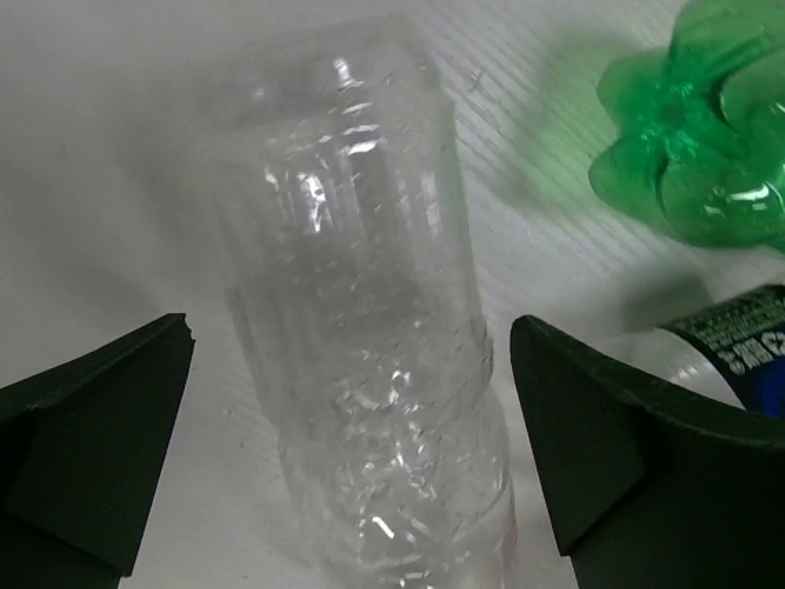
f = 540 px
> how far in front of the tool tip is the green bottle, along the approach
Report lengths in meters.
Something like 0.015 meters.
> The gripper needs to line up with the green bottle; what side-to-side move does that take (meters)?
Looks like 0.084 meters to the right.
